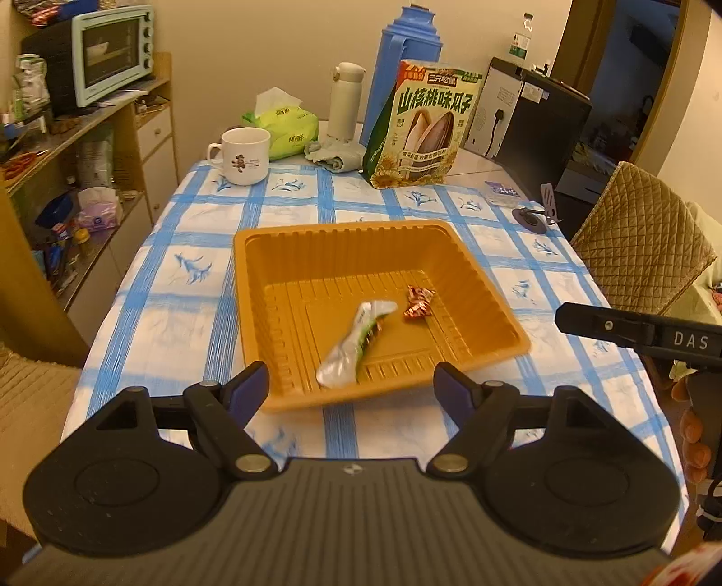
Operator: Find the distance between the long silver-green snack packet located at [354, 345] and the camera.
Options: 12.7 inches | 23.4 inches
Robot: 12.7 inches
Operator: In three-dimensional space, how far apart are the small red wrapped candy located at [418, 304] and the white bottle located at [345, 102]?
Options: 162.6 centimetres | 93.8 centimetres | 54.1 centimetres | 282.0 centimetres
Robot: 54.1 centimetres
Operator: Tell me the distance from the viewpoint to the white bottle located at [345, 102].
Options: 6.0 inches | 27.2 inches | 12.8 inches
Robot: 27.2 inches
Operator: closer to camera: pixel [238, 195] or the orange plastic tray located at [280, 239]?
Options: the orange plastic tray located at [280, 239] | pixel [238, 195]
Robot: the orange plastic tray located at [280, 239]
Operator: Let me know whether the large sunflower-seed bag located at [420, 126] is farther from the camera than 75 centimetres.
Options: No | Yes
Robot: No
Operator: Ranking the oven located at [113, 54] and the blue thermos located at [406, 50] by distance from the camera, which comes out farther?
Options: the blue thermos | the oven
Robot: the oven
